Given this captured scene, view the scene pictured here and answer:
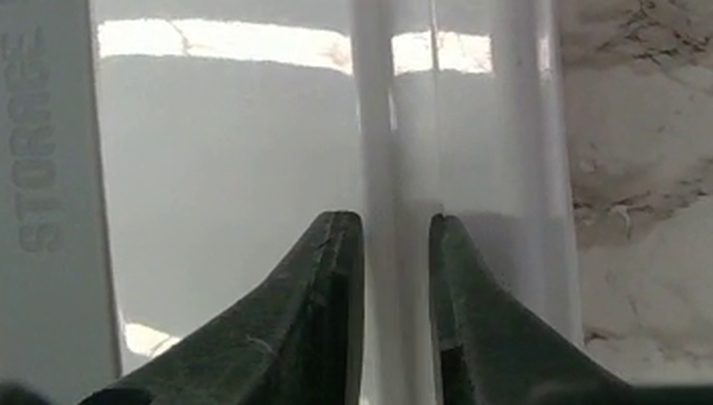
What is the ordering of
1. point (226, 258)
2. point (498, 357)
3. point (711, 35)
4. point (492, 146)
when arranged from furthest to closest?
point (711, 35)
point (226, 258)
point (492, 146)
point (498, 357)

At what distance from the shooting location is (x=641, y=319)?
0.963 ft

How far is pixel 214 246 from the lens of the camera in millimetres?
171

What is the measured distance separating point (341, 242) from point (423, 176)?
3.0 centimetres

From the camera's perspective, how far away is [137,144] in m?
0.174

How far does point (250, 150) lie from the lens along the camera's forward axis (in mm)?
165

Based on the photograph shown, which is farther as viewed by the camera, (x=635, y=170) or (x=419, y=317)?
(x=635, y=170)

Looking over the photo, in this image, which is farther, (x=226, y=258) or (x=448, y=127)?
(x=226, y=258)

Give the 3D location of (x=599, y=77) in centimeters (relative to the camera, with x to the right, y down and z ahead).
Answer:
(8.2, -4.2, 28.8)

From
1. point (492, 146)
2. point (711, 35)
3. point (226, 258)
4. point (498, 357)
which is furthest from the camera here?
point (711, 35)

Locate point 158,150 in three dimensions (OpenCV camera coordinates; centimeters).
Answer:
(-3.8, -1.0, 17.3)

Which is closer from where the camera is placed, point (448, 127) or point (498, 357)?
point (498, 357)

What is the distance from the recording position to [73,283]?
0.186 m

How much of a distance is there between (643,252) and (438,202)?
6.35 inches

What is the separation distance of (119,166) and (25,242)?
1.19 inches

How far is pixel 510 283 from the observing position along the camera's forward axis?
5.90 inches

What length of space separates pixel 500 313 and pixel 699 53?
8.23 inches

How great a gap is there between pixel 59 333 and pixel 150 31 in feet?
0.219

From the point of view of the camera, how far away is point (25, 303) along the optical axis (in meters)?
0.192

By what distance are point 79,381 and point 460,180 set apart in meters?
0.094

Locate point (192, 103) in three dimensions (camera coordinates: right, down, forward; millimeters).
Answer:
(-31, -19, 168)

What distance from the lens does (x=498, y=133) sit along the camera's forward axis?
0.147 meters

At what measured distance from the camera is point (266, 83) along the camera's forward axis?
162 mm
